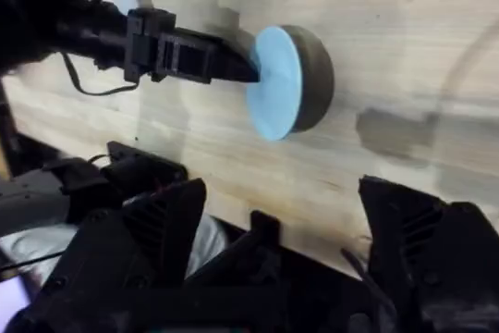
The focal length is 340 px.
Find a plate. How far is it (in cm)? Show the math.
Position in the image: (274, 84)
Edge pixels: (274, 26), (274, 140)
Span in the image = 140 − 26 = 114 px
Physical span ≈ 11.2 cm
Depth = focal length × physical span ÷ span in the image = 340 × 11.2 ÷ 114 = 33.4 cm
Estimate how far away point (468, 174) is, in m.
0.294
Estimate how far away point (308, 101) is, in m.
0.347
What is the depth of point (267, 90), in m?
0.363
